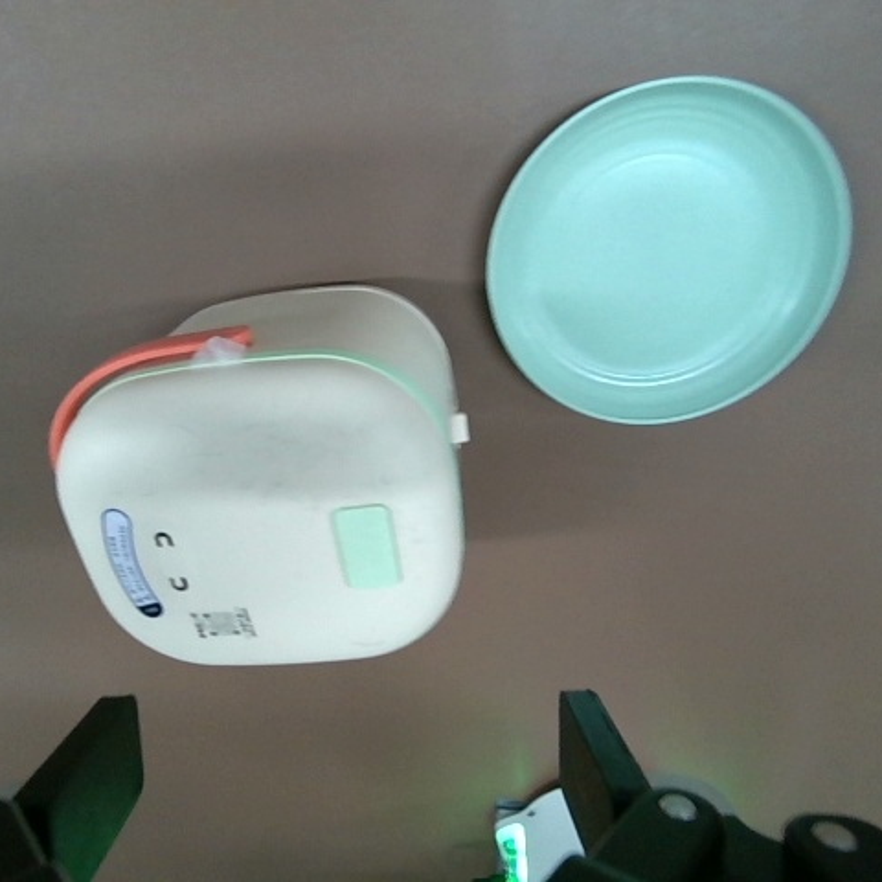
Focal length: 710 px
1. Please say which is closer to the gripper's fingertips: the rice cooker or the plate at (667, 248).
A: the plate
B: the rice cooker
B
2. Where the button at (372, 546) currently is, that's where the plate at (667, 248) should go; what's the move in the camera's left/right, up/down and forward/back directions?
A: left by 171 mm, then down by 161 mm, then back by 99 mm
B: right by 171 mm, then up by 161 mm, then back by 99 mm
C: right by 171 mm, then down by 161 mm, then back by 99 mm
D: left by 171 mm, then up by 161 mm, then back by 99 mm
A
